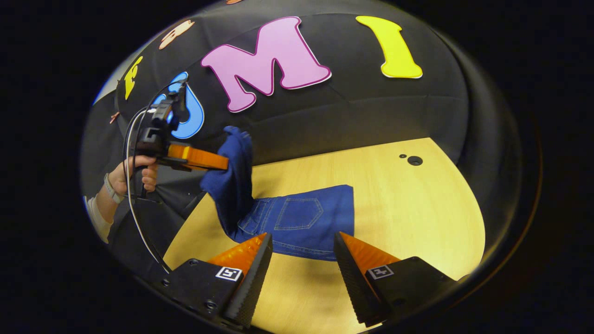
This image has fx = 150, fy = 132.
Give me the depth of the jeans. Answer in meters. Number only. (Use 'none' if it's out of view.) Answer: 0.332
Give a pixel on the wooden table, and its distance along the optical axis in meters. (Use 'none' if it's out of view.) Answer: column 418, row 209, 0.252m
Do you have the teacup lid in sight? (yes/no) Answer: No.
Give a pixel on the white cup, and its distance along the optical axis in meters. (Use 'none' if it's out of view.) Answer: none
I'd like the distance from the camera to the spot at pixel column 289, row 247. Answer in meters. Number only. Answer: 0.290
